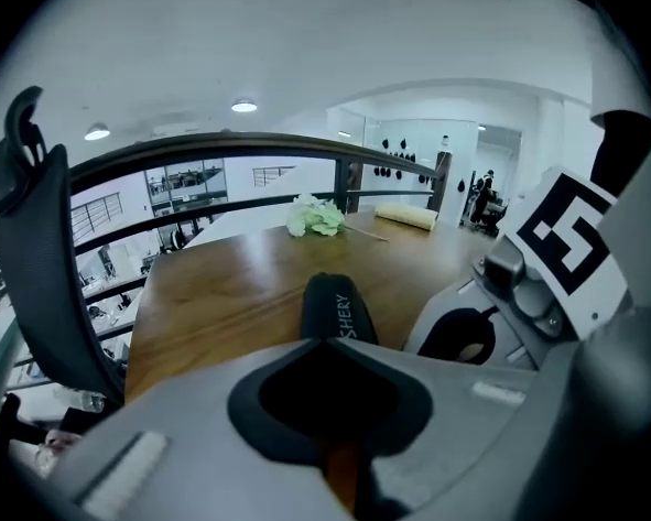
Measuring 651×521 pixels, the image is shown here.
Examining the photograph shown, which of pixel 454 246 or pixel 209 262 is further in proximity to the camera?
pixel 454 246

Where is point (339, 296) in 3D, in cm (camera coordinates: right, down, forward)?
(1.3, 3.4, 15.3)

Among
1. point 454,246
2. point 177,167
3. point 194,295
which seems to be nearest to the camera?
point 194,295

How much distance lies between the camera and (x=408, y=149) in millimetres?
3262

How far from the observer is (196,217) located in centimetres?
43.9

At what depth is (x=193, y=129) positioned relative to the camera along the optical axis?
122.80 inches

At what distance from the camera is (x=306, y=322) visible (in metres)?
0.140

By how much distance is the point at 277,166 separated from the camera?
177.57 inches

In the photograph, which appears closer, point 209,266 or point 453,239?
point 209,266

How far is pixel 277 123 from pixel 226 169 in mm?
2216

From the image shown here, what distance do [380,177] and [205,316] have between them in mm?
4709

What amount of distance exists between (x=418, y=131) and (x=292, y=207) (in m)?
4.384

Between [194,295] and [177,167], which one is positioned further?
[177,167]

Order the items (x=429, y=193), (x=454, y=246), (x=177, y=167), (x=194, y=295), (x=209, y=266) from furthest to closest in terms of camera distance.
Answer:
(x=177, y=167) → (x=429, y=193) → (x=454, y=246) → (x=209, y=266) → (x=194, y=295)

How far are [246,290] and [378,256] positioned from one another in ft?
0.854

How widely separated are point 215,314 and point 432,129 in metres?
4.603

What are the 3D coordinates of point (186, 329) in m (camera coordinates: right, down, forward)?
(-0.168, 0.086, 0.158)

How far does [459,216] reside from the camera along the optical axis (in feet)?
9.802

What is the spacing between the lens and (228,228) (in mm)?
1619

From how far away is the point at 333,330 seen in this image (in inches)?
5.07

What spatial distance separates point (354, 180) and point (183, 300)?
9.776 ft

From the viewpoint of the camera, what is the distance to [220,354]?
0.143 meters

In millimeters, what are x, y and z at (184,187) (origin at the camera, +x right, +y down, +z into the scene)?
(-4317, -2218, 3888)
